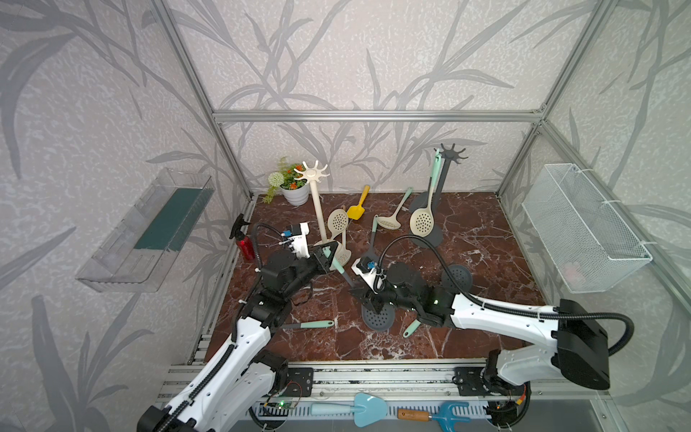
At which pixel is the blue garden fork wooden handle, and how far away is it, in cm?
(415, 415), 68.4 cm
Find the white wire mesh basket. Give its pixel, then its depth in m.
(599, 254), 0.618 m
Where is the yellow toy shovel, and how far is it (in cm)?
(354, 212), 114.9 cm
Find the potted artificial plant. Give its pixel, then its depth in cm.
(294, 191), 109.1 cm
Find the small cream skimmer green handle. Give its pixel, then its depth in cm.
(391, 222), 111.4 cm
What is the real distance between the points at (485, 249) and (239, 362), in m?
0.907
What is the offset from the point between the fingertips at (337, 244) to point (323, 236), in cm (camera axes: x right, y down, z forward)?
-6.8, -0.7, 18.1
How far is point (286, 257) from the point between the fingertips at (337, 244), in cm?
19.4
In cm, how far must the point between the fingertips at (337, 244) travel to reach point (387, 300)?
20.5
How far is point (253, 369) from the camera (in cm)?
62.1
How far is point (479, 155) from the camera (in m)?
1.124
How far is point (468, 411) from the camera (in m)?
0.712
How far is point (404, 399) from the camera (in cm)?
72.9
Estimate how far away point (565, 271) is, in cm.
74.8
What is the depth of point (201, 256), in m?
0.931
